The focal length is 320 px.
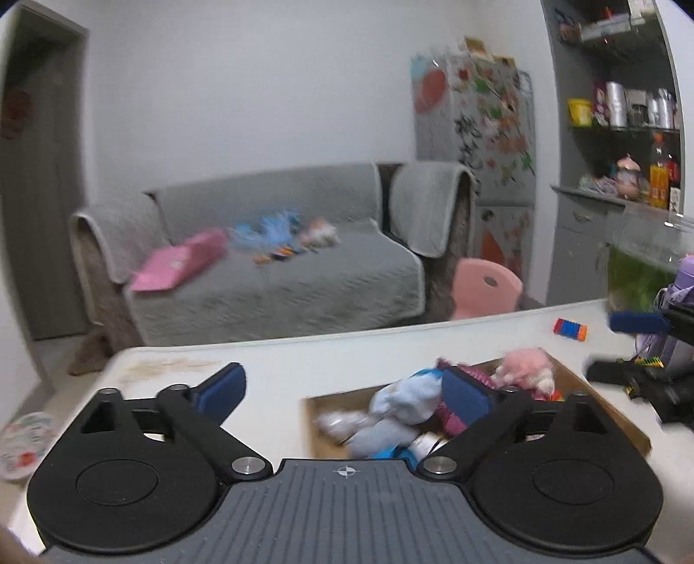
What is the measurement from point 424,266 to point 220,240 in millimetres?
833

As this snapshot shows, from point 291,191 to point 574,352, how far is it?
1448 mm

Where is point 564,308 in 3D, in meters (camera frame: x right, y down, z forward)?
(0.486, 0.027, 0.604)

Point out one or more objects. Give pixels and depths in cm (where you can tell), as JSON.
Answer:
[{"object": "purple bottle", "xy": [681, 291]}, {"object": "white glossy desk", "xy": [304, 360], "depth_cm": 50.0}, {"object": "grey quilted fabric sofa", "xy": [282, 289], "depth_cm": 114.1}, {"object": "shallow brown cardboard box", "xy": [607, 404]}, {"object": "light-blue plush toy", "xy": [404, 404], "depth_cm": 30.4}, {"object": "pink flat case", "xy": [178, 265], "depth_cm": 114.1}]

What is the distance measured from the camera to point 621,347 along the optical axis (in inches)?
17.30

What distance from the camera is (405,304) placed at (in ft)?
4.06

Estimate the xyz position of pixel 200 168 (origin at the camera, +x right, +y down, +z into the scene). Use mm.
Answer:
(-793, -697, 1556)

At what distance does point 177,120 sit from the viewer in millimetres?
1430

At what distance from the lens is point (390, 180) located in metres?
1.62

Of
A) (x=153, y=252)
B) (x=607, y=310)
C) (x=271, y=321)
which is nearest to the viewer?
(x=607, y=310)

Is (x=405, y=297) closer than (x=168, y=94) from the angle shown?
Yes

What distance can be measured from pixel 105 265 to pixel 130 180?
0.78 m

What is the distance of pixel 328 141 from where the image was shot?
5.339ft

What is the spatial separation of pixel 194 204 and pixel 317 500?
173.4cm

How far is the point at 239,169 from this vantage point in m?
1.60

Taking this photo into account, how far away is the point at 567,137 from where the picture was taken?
111.3 centimetres

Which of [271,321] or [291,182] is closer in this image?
[271,321]

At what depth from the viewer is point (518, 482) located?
4.8 centimetres
